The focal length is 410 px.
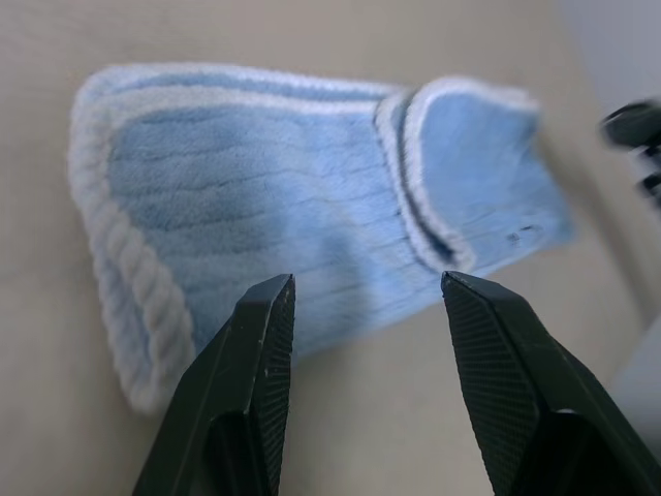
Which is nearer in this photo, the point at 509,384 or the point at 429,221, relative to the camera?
the point at 509,384

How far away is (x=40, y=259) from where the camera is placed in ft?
0.356

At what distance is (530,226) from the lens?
0.279 meters

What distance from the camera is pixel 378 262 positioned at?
17.0cm

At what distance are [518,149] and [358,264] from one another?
0.197 metres

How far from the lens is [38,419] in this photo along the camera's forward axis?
0.101 metres

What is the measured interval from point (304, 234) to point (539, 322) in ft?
0.300

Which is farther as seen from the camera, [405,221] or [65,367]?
[405,221]

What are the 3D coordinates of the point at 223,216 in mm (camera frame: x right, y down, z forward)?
(-34, -11, 131)

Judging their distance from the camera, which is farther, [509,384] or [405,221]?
[405,221]

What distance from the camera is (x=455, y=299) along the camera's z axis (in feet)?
0.317

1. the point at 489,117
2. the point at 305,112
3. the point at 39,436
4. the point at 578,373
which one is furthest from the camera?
the point at 489,117

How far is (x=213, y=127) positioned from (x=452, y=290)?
96 mm

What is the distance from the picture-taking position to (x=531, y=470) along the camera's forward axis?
0.205ft

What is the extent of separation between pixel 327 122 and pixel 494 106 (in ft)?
0.428

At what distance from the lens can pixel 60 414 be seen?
0.103 m

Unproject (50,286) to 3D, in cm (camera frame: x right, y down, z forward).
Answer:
(-7.5, 1.0, 10.8)

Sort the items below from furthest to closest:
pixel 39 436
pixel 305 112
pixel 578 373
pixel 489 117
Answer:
pixel 489 117 → pixel 305 112 → pixel 39 436 → pixel 578 373

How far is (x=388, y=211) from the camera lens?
18.6 cm

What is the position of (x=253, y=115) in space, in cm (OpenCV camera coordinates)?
(-2.9, -5.0, 15.1)

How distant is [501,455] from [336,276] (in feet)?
0.298

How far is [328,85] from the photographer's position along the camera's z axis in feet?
0.651

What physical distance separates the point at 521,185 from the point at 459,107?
3.76 inches
